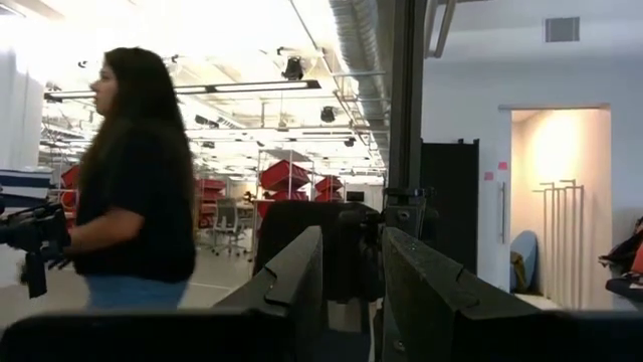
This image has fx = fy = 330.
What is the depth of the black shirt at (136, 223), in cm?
89.5
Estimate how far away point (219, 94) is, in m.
4.90
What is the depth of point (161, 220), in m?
0.89
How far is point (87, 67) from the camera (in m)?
4.00
